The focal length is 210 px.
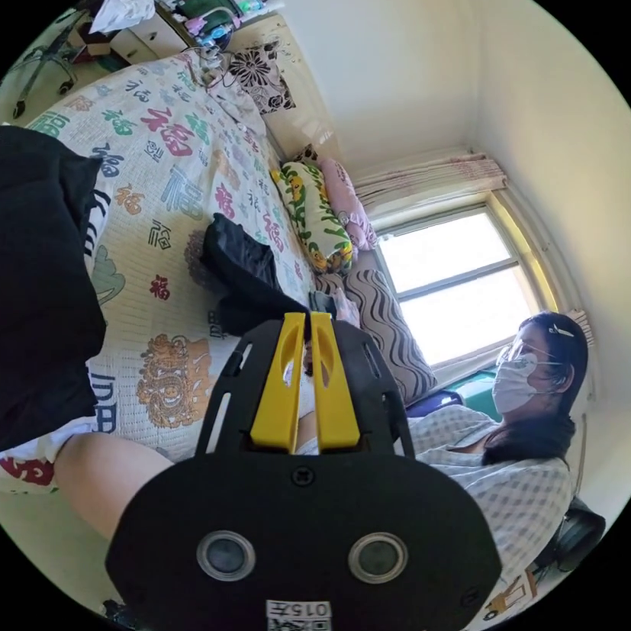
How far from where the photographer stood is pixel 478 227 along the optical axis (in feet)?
6.75

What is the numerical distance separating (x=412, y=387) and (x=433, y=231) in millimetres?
1892

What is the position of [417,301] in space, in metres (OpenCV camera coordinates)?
(1.094, -0.149, 2.143)

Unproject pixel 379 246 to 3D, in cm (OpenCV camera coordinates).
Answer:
(73.3, -78.4, 230.1)

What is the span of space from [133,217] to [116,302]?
7.54 inches

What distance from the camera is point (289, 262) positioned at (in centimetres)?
123.4

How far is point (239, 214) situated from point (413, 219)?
2235 mm

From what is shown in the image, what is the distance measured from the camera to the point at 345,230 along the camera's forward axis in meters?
1.69

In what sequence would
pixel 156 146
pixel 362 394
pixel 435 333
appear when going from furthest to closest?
1. pixel 435 333
2. pixel 156 146
3. pixel 362 394

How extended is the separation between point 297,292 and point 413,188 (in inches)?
77.31

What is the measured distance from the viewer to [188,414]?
35.3 centimetres

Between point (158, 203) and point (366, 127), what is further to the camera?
point (366, 127)

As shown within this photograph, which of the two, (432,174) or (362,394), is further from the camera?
(432,174)

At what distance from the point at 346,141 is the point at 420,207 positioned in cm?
118.4

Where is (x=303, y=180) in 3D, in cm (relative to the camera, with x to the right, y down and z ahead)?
(-9.4, -109.4, 153.3)

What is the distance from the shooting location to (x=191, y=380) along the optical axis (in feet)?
1.28

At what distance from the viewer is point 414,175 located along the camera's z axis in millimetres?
2043

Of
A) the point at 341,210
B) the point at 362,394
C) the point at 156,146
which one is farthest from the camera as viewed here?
the point at 341,210

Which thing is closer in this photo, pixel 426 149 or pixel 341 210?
pixel 341 210

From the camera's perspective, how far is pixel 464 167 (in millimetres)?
1847

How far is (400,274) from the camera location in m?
2.27

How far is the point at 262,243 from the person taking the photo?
0.92 meters

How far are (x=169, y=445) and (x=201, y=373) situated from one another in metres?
0.17
